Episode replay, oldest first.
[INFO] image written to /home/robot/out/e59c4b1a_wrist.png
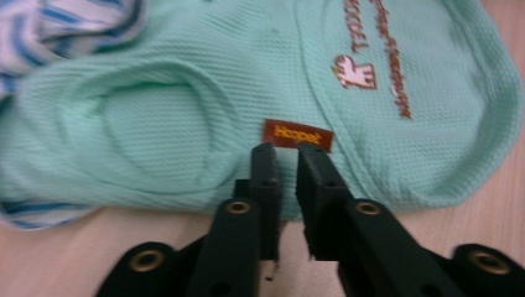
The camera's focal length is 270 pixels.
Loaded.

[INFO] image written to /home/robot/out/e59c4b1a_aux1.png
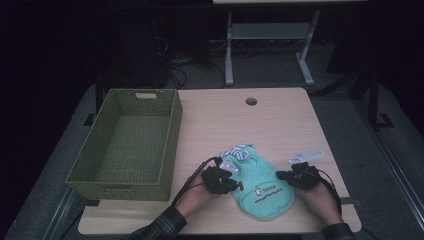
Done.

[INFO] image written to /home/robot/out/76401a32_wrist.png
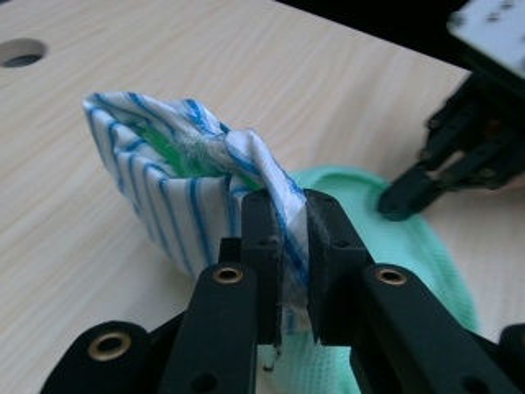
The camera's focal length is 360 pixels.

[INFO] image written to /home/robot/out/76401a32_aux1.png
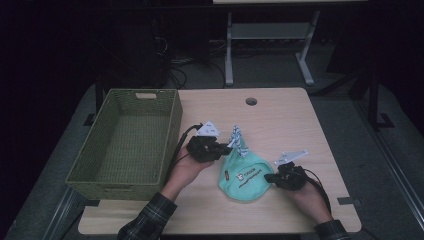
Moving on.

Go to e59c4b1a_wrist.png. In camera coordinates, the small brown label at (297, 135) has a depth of 108 mm.
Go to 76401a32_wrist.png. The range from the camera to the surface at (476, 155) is 214 mm.
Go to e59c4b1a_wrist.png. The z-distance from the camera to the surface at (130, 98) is 117 mm.
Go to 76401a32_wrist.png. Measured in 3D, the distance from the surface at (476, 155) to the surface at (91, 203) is 247 mm.
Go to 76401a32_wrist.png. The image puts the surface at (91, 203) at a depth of 239 mm.
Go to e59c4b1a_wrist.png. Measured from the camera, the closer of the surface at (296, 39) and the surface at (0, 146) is the surface at (0, 146).
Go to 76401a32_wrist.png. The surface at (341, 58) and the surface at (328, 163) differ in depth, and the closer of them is the surface at (328, 163).
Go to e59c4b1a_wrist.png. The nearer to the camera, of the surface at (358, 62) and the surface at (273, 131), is the surface at (273, 131).
